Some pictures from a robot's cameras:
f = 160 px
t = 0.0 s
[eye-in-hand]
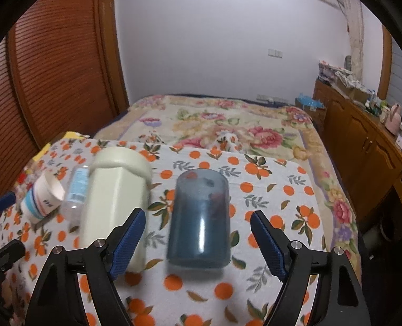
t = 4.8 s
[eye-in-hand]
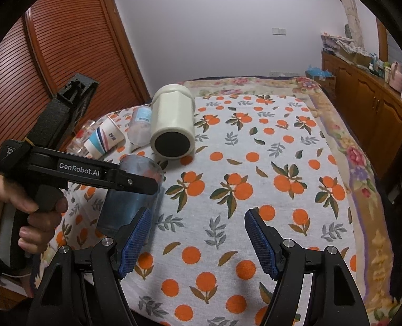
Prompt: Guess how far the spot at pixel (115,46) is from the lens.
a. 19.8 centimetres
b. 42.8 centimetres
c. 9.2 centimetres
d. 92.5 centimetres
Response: d

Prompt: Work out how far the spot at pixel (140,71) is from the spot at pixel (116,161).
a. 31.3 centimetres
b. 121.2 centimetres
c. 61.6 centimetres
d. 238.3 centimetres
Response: d

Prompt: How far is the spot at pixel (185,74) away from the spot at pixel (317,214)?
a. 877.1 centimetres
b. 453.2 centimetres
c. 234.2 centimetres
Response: c

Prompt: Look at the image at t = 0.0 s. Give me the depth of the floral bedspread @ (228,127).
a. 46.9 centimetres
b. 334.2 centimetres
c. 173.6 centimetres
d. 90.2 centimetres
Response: d

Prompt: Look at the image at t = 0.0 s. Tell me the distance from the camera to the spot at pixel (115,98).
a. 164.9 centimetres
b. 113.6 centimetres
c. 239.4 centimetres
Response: b

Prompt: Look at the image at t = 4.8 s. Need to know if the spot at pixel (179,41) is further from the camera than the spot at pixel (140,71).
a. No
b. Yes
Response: a

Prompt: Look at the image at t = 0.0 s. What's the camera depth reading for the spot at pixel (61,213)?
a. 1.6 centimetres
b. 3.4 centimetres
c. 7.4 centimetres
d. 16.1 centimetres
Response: d

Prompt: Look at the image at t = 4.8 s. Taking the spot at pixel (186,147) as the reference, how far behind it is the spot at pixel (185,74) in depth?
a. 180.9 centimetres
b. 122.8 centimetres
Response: a

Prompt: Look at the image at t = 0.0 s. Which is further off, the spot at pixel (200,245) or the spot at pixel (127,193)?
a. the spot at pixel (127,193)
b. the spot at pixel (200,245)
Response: a

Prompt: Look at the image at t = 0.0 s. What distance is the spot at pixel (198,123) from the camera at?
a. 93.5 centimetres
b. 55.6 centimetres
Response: a

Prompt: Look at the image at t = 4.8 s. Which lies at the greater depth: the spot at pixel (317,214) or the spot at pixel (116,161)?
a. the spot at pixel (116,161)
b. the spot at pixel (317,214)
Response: a

